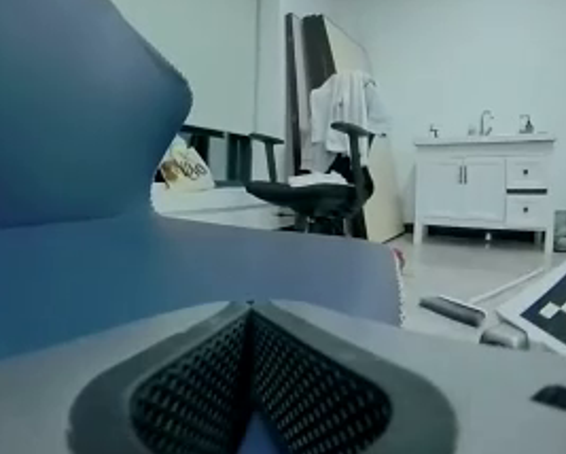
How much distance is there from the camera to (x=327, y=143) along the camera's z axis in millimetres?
1936

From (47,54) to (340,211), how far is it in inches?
56.45

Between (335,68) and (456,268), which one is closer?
(456,268)

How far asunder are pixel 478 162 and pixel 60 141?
101.57 inches

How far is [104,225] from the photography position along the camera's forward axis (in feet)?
1.26

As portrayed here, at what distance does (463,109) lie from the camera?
2.58 metres

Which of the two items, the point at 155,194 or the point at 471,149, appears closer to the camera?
the point at 155,194

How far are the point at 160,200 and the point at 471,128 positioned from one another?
2625 millimetres

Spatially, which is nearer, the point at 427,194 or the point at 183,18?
the point at 183,18

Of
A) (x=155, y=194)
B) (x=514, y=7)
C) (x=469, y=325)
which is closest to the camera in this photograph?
(x=469, y=325)

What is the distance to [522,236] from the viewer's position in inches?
95.89

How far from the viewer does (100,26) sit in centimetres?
38.1

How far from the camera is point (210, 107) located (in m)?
2.02

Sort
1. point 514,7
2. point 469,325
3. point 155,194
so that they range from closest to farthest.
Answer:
1. point 469,325
2. point 155,194
3. point 514,7

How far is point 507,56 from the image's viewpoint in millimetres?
2280

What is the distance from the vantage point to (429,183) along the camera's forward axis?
7.963ft

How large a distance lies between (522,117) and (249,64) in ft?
7.47

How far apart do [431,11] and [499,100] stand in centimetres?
107.5

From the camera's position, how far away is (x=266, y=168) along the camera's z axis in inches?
101.19

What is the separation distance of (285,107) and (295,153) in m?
0.38

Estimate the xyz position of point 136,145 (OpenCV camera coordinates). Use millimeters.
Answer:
(-232, -123, 462)

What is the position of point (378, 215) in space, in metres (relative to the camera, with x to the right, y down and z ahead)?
(0.770, -0.079, 2.581)

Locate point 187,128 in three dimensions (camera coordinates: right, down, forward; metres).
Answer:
(-0.609, -0.617, 1.903)
